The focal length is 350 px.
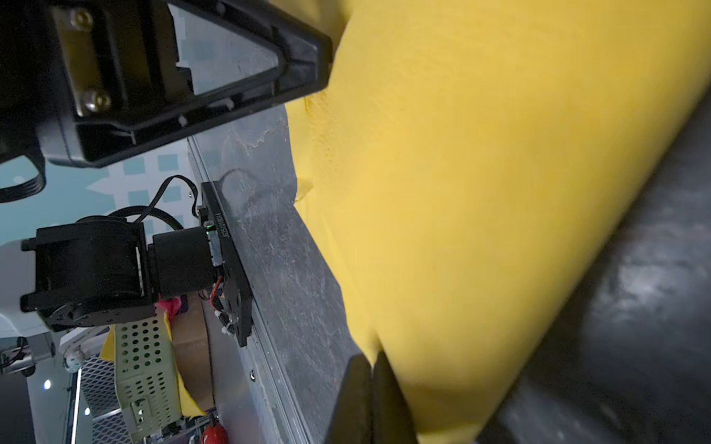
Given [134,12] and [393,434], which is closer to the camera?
[393,434]

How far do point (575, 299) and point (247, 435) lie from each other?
466mm

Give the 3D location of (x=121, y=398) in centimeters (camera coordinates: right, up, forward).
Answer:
(-37.9, -26.3, 62.8)

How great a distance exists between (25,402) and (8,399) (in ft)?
0.195

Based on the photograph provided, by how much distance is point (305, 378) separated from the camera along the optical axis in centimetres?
21.3

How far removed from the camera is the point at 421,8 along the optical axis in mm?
59

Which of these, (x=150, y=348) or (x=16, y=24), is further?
(x=150, y=348)

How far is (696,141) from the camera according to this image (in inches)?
1.67

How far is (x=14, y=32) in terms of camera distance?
9.2cm

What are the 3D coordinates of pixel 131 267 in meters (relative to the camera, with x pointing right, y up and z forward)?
(-0.194, -0.035, 0.322)

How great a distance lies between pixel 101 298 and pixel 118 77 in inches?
10.43

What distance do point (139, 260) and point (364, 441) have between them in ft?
1.062

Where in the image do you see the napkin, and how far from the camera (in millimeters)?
[505, 122], 52 millimeters

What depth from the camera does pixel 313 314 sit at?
0.186 meters

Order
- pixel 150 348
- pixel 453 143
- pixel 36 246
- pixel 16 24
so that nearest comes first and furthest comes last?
pixel 453 143 → pixel 16 24 → pixel 36 246 → pixel 150 348

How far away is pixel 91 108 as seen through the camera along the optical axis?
4.05 inches

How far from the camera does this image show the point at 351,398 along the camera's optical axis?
0.264 feet

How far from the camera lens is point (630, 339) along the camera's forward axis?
56mm
